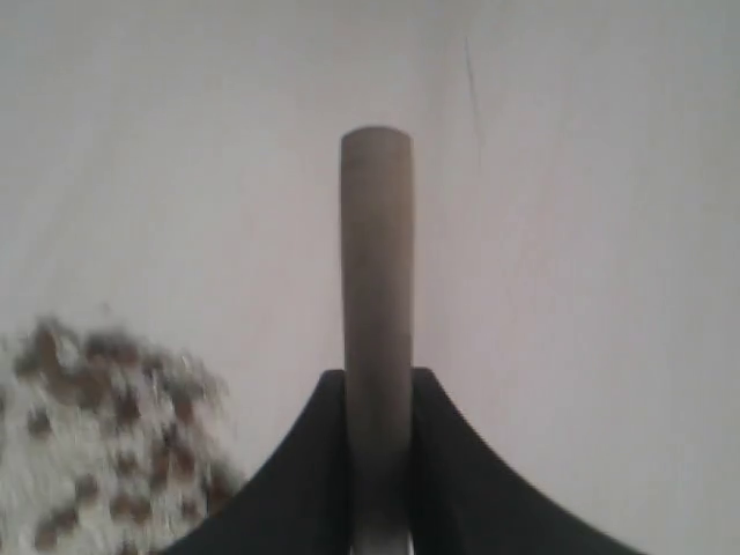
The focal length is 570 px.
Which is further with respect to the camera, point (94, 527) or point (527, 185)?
point (527, 185)

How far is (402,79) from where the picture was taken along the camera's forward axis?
31.4cm

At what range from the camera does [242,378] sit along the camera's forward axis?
10.11 inches

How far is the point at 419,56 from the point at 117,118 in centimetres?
16.4

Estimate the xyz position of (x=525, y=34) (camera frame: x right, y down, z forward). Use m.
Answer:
(0.098, -0.138, 0.359)

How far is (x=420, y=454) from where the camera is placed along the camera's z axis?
0.297ft

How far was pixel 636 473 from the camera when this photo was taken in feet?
1.182

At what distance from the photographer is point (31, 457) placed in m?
0.218

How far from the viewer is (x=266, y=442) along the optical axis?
0.846 ft

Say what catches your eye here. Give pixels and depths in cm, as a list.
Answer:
- handle (377, 266): 8.2 cm

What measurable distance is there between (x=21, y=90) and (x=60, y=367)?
110 millimetres

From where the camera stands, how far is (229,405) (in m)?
0.253

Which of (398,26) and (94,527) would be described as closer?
(94,527)

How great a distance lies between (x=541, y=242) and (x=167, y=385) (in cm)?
22.9

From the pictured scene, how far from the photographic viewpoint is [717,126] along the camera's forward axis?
1.463ft

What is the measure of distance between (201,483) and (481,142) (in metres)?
0.233

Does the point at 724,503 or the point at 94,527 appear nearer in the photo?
the point at 94,527

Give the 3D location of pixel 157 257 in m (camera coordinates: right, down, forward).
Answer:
(-0.091, 0.001, 0.246)
